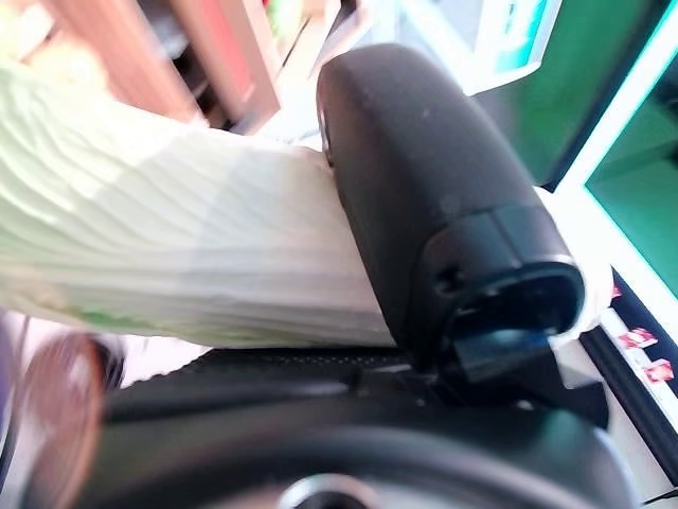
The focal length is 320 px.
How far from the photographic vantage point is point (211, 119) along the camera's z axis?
2.035ft

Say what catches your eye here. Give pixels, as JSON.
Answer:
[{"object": "cabbage", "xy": [191, 255]}]

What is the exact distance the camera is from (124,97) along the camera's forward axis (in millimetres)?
552
